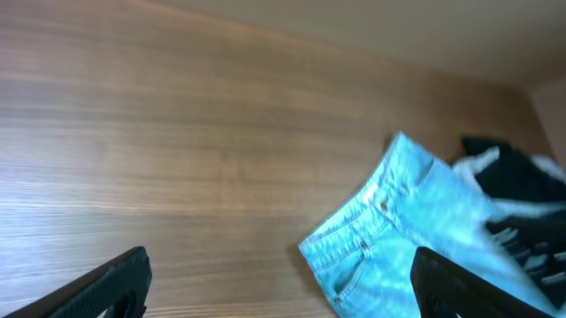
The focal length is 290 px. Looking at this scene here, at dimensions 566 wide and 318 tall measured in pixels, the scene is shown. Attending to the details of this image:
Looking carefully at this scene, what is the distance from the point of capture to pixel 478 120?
74.0 centimetres

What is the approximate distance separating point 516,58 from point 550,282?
53.6 cm

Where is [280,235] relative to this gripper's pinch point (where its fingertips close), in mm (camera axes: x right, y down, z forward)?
(-4, 84, 350)

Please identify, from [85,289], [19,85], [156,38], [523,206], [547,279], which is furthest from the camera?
[523,206]

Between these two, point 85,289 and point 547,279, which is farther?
point 547,279

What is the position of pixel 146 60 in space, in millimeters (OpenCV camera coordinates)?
(-224, -162, 465)

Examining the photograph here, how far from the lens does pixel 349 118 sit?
58.1 cm

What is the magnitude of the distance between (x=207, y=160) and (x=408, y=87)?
1.666ft

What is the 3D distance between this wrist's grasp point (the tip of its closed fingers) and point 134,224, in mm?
349

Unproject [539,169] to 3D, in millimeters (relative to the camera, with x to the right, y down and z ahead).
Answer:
(637, 23, 709)

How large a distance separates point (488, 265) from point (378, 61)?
483 mm

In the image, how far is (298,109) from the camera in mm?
542

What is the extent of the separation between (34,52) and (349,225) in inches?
21.48

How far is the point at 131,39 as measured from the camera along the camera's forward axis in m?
0.47

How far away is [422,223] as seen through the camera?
21.12 inches

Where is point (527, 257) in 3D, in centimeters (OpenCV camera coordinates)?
(45.9, 18.4, 53.5)

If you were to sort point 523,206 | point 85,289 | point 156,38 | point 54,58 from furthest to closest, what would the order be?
point 523,206 > point 156,38 > point 54,58 > point 85,289

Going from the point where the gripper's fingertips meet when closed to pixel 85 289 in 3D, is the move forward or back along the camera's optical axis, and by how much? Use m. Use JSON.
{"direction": "back", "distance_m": 0.030}

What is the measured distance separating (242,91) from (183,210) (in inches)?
9.09

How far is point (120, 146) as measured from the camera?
406 millimetres

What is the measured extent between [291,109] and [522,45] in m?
0.60

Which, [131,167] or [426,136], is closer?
[131,167]

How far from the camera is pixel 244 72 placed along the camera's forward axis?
0.53 m

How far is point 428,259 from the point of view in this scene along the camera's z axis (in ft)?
0.28

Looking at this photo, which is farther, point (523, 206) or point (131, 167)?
point (523, 206)

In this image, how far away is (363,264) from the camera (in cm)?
46.0

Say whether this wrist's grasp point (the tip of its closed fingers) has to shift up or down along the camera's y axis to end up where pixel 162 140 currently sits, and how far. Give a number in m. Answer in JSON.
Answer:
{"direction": "up", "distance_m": 0.063}
